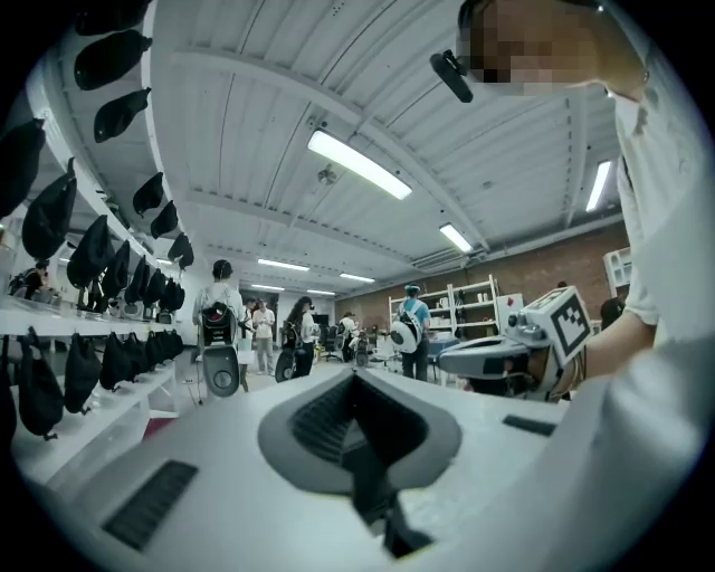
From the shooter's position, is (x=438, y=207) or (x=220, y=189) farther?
(x=438, y=207)

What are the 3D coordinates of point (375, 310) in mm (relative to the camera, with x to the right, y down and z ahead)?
(588, 745, 4997)

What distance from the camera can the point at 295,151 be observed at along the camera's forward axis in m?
1.492

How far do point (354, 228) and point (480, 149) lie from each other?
2.316 meters

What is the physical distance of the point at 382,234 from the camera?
328.5 centimetres

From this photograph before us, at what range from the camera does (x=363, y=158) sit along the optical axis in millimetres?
1293

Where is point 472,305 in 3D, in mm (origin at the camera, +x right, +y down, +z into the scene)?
(2507, 441, 3228)

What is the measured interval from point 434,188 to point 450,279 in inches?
113.74

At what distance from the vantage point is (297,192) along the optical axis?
2133 millimetres

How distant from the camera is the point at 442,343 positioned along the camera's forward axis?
7.573ft

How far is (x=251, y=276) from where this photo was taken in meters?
4.774

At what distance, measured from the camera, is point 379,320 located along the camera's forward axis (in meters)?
4.858

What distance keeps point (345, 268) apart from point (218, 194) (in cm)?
360.3

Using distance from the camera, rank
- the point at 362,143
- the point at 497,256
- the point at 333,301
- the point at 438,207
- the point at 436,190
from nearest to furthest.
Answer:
the point at 362,143 < the point at 436,190 < the point at 438,207 < the point at 497,256 < the point at 333,301

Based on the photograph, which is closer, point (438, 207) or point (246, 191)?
point (246, 191)

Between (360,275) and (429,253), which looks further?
(360,275)

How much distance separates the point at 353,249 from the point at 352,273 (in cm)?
113.1

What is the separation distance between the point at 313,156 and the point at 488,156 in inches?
80.94

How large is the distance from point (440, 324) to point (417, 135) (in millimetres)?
3754

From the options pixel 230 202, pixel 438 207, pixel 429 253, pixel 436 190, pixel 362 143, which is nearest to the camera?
pixel 362 143

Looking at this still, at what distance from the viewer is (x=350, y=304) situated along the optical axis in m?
5.635

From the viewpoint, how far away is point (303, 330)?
2.137m

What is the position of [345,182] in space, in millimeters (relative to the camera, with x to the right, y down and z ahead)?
(-138, -1342, 2000)
